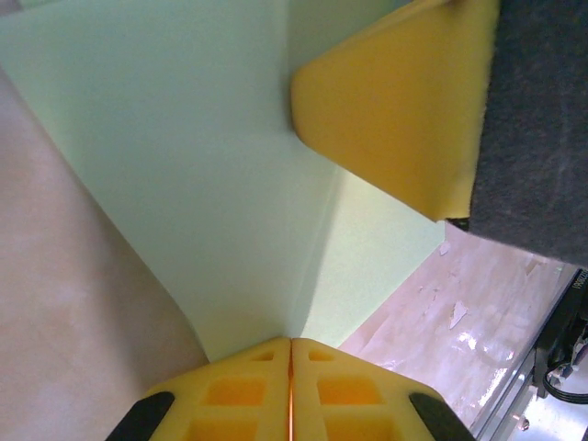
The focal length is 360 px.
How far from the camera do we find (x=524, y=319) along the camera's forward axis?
24.1cm

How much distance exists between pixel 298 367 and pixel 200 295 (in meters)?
0.025

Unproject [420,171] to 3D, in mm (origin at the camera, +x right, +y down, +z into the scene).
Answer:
(21, -8, 56)

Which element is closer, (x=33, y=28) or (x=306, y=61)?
(x=33, y=28)

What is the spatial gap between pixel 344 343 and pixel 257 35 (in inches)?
3.43

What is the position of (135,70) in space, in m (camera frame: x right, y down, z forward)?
(-0.024, -0.024, 0.057)

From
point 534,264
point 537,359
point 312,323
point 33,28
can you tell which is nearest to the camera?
point 33,28

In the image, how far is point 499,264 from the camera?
185 mm

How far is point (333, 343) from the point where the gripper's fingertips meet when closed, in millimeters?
19

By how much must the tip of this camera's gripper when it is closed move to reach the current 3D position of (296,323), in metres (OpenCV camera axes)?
(0.001, -0.008, 0.001)

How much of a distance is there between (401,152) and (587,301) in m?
0.358

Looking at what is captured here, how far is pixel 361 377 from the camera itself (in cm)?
7.2

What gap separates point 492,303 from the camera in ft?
0.630

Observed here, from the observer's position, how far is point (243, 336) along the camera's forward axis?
3.32 inches

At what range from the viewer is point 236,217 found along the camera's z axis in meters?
0.076

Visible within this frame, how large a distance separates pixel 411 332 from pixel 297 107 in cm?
10.2

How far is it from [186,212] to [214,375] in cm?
3.3

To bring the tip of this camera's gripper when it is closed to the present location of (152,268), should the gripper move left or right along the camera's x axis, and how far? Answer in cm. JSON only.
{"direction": "left", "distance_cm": 2.6}

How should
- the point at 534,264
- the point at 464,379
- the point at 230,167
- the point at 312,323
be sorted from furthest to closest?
the point at 534,264, the point at 464,379, the point at 312,323, the point at 230,167

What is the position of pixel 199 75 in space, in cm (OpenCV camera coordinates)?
(-1.6, -2.6, 6.4)

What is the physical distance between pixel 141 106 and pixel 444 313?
0.144 m

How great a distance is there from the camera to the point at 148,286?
0.218 feet

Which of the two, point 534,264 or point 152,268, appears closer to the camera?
point 152,268

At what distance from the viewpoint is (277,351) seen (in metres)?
0.082

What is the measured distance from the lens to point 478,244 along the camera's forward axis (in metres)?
0.161

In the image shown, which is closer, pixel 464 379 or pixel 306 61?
pixel 306 61

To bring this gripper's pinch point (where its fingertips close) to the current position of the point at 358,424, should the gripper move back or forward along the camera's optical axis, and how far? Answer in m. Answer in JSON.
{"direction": "back", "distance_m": 0.034}
